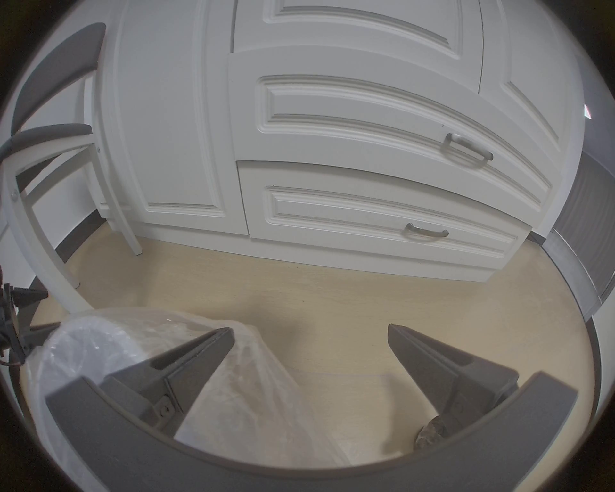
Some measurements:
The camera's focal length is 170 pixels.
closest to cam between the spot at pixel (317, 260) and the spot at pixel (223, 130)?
The spot at pixel (223, 130)
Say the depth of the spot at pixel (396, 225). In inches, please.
About 13 inches
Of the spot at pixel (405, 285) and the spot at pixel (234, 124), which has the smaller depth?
The spot at pixel (234, 124)
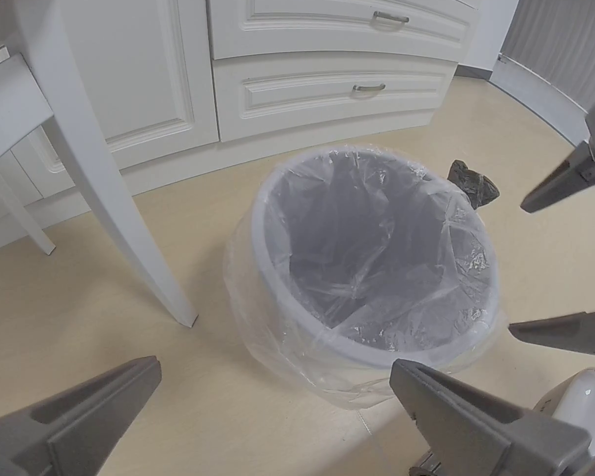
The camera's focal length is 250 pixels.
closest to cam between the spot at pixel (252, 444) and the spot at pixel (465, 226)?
The spot at pixel (465, 226)
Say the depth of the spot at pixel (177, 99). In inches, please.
About 16 inches
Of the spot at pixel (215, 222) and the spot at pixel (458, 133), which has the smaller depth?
The spot at pixel (215, 222)
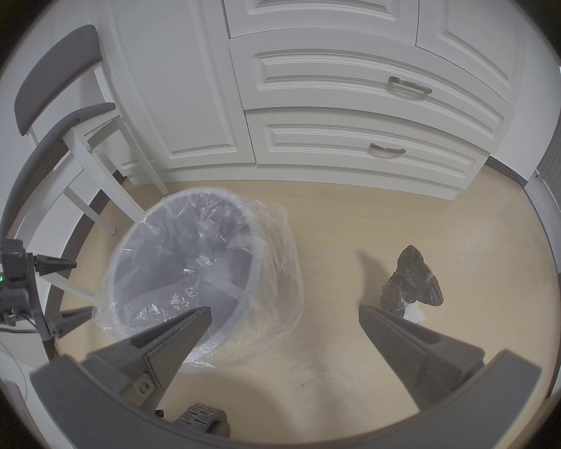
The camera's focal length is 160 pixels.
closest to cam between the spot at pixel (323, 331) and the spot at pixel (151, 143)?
The spot at pixel (323, 331)
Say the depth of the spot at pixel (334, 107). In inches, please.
About 13 inches
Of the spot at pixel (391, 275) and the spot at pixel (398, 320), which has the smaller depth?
The spot at pixel (398, 320)
